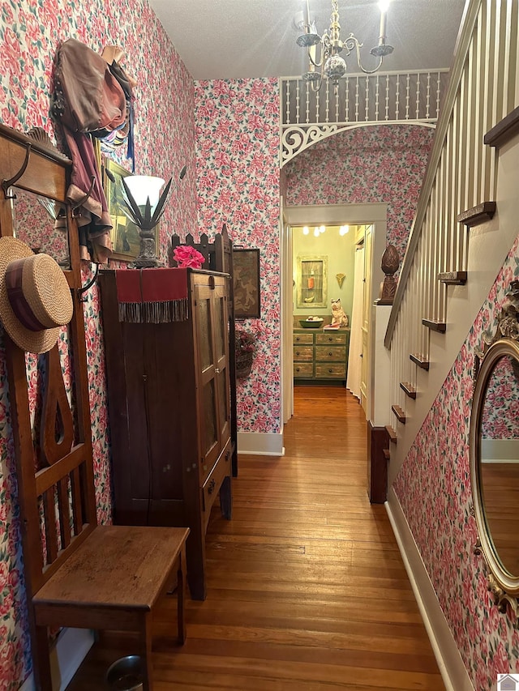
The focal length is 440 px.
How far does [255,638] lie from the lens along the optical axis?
1.92m

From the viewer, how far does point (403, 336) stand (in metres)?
2.62

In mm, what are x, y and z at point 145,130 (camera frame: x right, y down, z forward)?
(-691, -1309, 2648)

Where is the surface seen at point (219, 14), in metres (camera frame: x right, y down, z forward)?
(-0.26, -2.14, 2.81)

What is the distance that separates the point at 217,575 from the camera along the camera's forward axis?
7.74ft

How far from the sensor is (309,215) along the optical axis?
4.52 meters

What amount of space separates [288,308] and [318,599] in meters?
3.29

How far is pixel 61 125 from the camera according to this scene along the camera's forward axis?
167 cm

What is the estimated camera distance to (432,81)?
3699 millimetres

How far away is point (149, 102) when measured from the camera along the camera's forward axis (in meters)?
2.72

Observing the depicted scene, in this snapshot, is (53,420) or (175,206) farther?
(175,206)

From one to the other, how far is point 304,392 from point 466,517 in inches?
188

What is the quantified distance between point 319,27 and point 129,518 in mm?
3326

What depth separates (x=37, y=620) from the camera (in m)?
1.43

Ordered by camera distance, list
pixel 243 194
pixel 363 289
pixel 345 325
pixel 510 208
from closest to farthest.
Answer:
pixel 510 208 → pixel 243 194 → pixel 363 289 → pixel 345 325

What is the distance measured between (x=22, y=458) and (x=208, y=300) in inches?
47.4

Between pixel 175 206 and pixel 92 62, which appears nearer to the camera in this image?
pixel 92 62

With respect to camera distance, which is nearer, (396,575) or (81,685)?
(81,685)

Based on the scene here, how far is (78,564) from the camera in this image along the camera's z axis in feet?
5.25

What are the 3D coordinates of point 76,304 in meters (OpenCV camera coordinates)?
(-0.71, -0.16, 1.71)

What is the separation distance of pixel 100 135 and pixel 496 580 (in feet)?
7.01

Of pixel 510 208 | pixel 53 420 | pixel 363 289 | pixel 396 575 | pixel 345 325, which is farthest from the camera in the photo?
pixel 345 325

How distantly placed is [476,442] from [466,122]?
1.15 m
